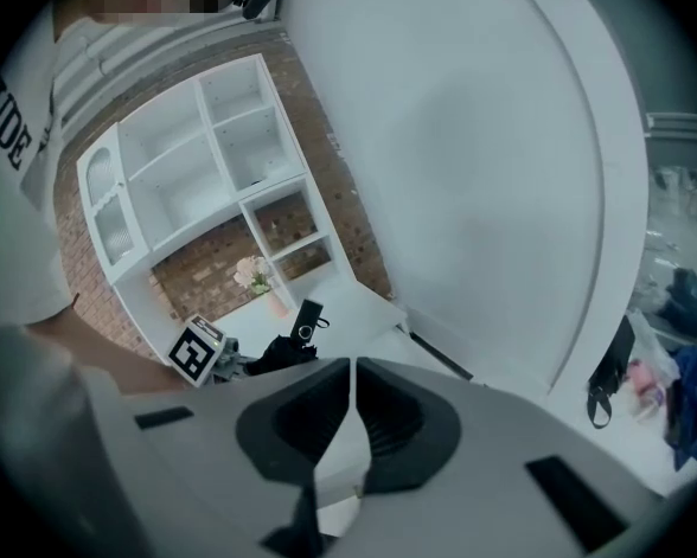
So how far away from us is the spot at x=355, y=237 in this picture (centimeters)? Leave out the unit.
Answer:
109.6
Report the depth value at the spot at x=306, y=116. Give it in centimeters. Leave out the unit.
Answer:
80.5
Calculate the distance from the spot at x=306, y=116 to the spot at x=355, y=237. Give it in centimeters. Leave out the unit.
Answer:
79.6
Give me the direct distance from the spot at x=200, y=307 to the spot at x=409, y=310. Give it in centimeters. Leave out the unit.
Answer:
131.8
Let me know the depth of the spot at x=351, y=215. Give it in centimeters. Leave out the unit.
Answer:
105.2
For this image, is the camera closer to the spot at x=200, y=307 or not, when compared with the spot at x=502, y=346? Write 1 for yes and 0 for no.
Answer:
0
